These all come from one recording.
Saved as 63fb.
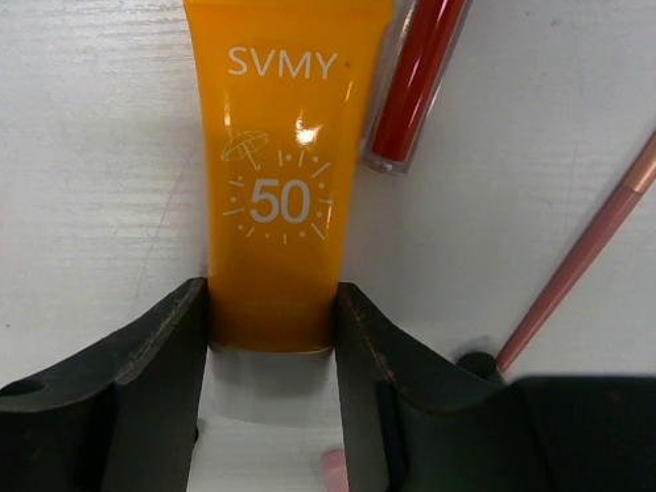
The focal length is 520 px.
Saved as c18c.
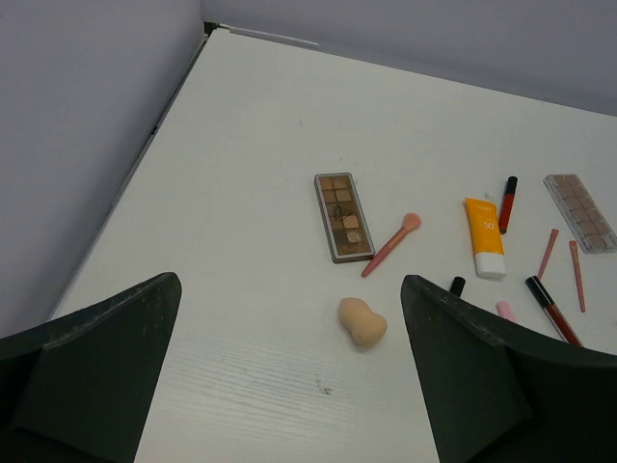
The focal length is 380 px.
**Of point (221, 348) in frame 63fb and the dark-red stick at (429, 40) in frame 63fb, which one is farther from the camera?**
point (221, 348) in frame 63fb

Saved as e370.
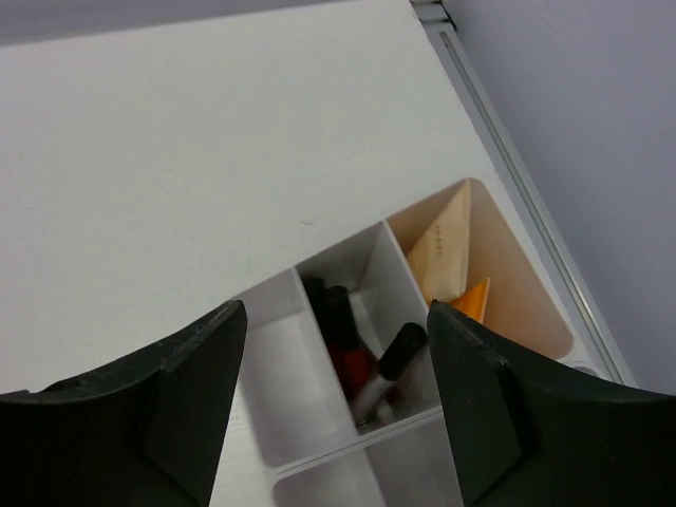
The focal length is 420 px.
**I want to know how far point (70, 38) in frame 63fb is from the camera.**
11.9 cm

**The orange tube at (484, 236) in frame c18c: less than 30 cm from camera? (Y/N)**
N

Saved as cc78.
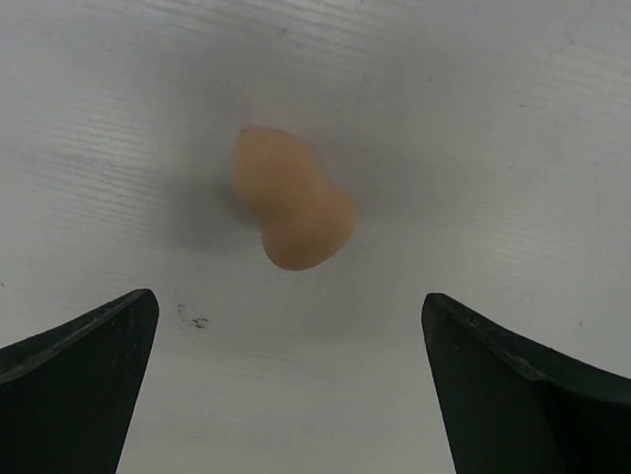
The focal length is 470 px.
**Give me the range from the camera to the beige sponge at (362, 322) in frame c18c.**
38.2 cm

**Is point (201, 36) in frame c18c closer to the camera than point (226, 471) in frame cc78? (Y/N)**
N

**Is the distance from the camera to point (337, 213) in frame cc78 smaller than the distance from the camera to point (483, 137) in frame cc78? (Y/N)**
Y

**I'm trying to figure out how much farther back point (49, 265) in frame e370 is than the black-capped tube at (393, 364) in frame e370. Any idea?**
10.0 cm

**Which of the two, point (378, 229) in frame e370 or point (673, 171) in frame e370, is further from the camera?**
point (673, 171) in frame e370

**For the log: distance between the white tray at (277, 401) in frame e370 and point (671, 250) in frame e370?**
30.0 cm

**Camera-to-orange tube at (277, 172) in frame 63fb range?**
11.8 cm

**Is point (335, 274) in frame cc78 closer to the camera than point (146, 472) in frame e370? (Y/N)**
N

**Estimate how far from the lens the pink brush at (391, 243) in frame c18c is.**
46.2 cm

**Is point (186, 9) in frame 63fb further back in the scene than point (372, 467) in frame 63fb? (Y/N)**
Y

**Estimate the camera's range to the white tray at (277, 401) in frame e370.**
27.6 cm

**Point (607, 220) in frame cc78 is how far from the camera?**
22.1 cm

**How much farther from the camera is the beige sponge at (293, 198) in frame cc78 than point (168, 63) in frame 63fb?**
4.1 cm

